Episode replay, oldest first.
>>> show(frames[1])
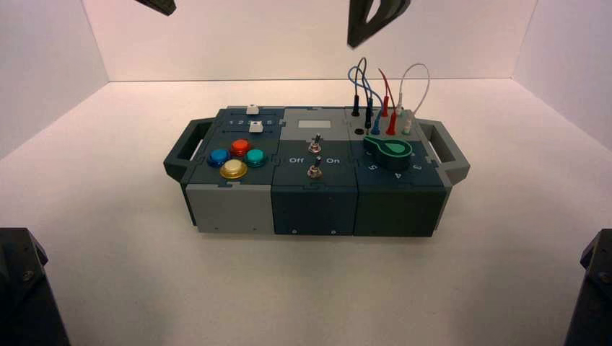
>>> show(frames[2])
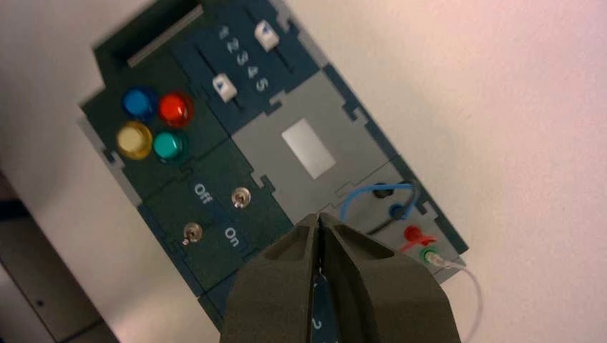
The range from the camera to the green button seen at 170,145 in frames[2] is 0.264 m.
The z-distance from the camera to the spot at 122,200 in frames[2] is 0.367 m.
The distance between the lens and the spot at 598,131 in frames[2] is 0.327 m.
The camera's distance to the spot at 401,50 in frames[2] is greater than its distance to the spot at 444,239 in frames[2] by 0.092 m.
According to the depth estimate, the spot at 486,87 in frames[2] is 0.337 m from the camera.
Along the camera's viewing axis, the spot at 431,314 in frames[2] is 0.069 m out.
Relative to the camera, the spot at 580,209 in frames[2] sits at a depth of 0.327 m.
